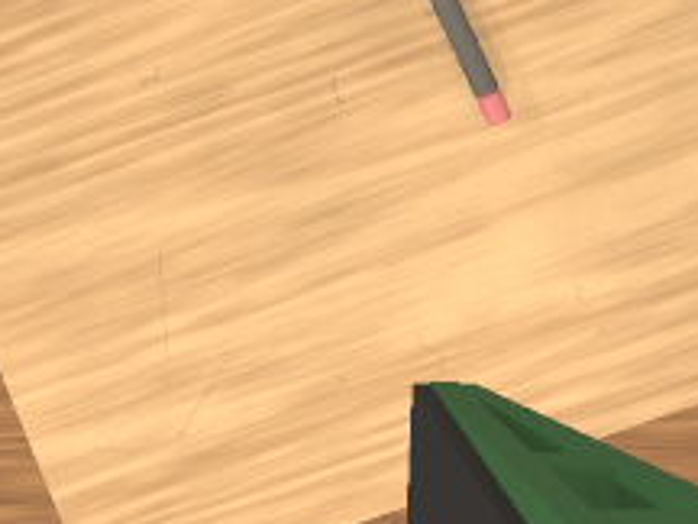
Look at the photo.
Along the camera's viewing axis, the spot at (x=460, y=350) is 0.401 m out.
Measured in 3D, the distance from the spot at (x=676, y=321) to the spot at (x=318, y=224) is 0.111 m.
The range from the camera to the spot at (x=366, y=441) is 0.403 m.
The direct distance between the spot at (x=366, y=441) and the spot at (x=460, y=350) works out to 0.039 m.
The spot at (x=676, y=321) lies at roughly 0.412 m from the camera.
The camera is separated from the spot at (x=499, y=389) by 0.407 m.
